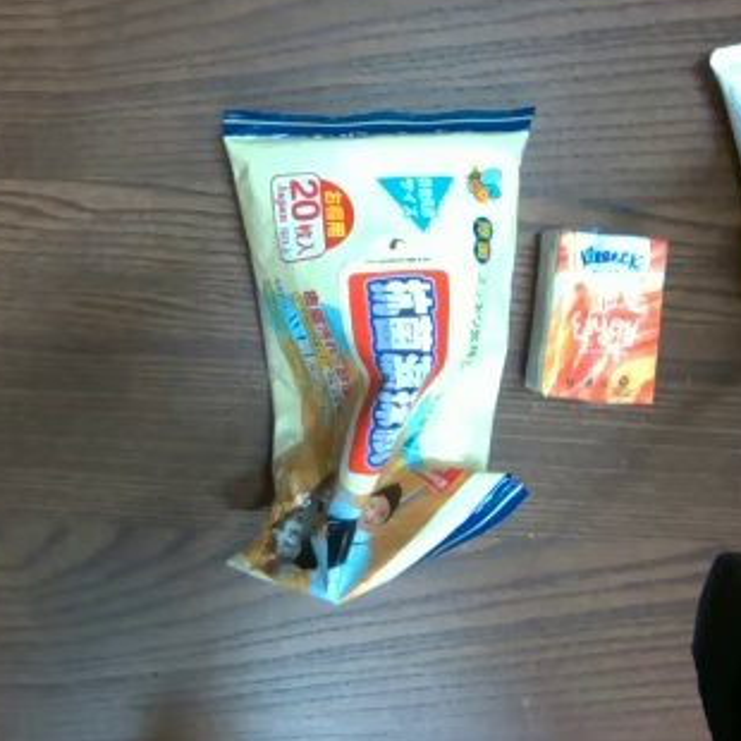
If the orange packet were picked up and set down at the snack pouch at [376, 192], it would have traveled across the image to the left.
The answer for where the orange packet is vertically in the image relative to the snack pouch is down.
